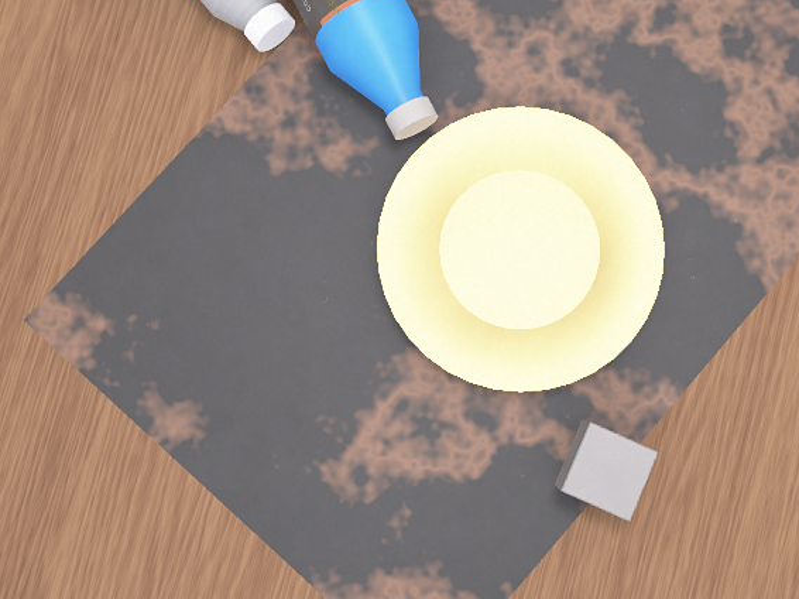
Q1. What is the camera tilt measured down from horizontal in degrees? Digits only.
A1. 84

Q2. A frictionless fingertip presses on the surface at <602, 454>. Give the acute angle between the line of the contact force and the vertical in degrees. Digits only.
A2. 0

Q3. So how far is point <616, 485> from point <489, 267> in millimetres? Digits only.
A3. 156

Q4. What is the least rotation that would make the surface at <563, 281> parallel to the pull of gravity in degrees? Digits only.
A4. 90

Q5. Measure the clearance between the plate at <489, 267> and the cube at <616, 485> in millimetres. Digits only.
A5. 24

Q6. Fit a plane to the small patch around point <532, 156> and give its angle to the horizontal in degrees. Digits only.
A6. 24

